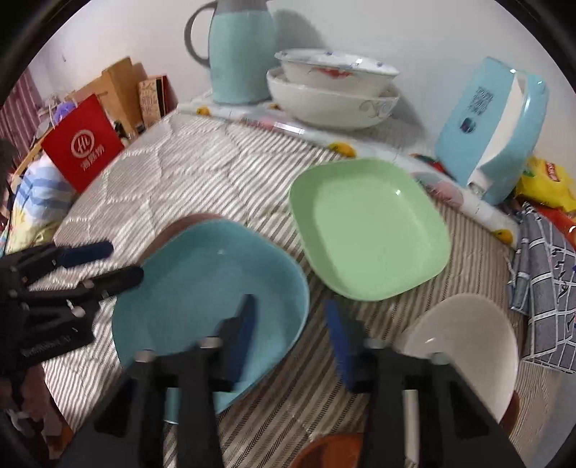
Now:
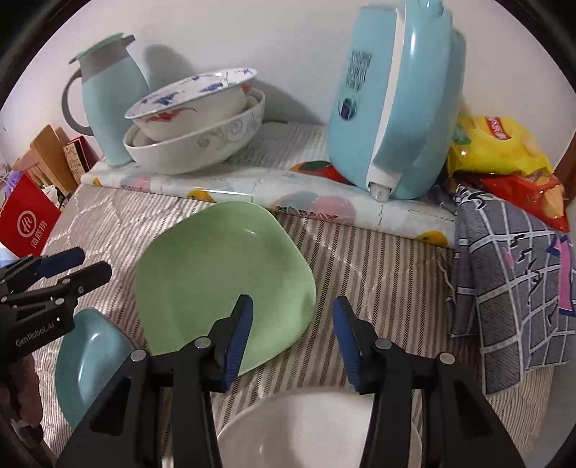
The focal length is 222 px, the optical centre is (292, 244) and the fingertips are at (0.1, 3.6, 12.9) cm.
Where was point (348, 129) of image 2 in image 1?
[462, 140]
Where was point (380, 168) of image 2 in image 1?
[482, 175]
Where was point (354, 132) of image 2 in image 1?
[467, 143]
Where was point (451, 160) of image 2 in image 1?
[519, 185]
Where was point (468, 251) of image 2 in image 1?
[528, 247]
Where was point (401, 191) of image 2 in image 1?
[488, 196]
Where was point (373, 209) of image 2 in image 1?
[473, 201]
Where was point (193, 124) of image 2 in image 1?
[353, 89]
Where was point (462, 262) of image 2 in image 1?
[523, 254]
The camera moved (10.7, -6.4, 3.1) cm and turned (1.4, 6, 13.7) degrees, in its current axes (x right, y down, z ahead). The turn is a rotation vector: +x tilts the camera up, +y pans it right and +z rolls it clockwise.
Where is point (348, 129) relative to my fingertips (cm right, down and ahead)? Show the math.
Same point in image 1: (462, 140)
Lens distortion: too large to triangulate
Depth by eye: about 19.1 cm
Right of the camera: about 5.4 cm
Down from the camera: about -11.3 cm
From the fingertips = (right, down, depth) - fingertips = (5.4, -11.3, 19.1) - (0.1, 3.6, 12.9) = (5.3, -14.9, 6.2) cm
Between the fingers? no
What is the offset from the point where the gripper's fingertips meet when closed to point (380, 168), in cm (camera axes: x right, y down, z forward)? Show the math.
Same point in image 1: (482, 175)
Lens distortion: too large to triangulate
Depth by eye: about 18.0 cm
Right of the camera: about 7.9 cm
Down from the camera: about -6.9 cm
From the fingertips = (right, down, depth) - fingertips = (7.9, -6.9, 18.0) - (0.1, 3.6, 12.9) = (7.8, -10.5, 5.1) cm
Between the fingers? no
